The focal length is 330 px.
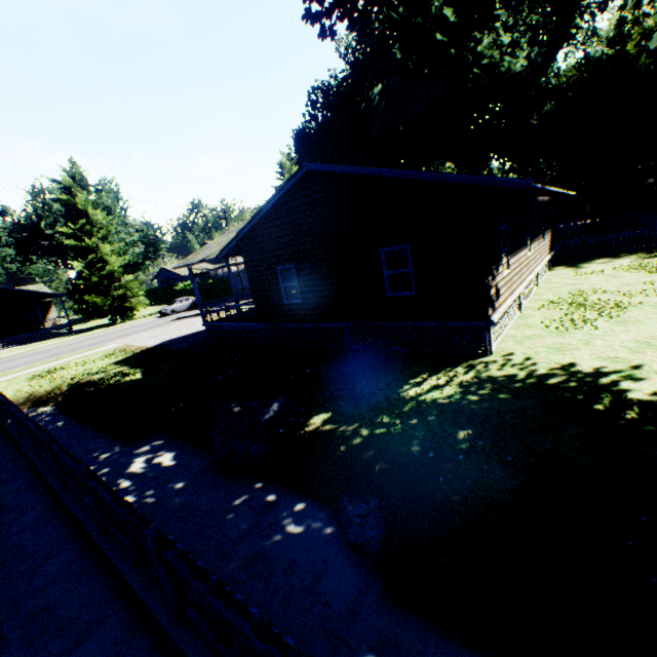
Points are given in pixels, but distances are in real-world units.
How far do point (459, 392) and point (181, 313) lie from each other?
36.2 meters

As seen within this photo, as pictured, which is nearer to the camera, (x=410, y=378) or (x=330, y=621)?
(x=330, y=621)

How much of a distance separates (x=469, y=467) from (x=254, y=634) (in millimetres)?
4067

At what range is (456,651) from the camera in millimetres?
3877

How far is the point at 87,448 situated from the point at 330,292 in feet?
32.2

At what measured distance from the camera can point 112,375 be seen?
50.2 ft

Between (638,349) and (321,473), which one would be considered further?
(638,349)

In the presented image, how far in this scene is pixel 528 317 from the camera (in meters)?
12.5

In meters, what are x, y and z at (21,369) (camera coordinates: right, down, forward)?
(-20.01, 2.64, 21.38)

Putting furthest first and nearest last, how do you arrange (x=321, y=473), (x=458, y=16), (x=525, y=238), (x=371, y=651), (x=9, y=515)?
(x=525, y=238)
(x=458, y=16)
(x=9, y=515)
(x=321, y=473)
(x=371, y=651)

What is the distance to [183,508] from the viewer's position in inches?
282

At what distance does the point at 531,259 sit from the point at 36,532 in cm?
1929

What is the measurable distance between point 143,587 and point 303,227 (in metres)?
10.9

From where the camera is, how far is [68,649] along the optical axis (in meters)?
4.73

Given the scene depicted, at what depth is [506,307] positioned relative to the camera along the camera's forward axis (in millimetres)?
10578

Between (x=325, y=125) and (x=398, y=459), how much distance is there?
4829 cm

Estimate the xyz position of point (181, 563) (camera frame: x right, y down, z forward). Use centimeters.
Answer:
(-146, 233, 326)

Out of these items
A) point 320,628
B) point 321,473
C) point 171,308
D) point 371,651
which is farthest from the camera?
point 171,308

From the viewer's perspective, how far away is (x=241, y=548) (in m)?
5.86

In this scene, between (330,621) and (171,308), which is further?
(171,308)

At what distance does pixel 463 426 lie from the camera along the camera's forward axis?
20.9 feet

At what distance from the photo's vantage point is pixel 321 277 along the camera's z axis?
12.6m

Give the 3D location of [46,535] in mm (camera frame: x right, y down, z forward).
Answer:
(-6132, 4501, 7148)
